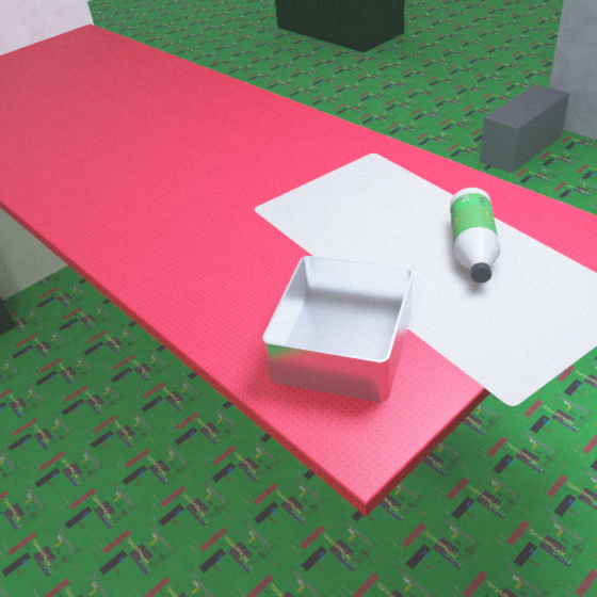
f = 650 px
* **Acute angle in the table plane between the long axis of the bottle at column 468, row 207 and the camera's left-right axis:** 84 deg
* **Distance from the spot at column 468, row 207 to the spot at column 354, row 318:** 0.268 m
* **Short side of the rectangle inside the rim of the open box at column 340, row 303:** 0.160 m
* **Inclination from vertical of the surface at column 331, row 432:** 90 deg
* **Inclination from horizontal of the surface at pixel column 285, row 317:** 90 deg
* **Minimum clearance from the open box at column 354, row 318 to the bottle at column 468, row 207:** 0.097 m
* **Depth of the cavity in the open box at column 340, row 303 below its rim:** 0.074 m
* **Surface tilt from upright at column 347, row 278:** 0 deg
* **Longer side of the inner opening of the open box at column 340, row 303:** 0.180 m
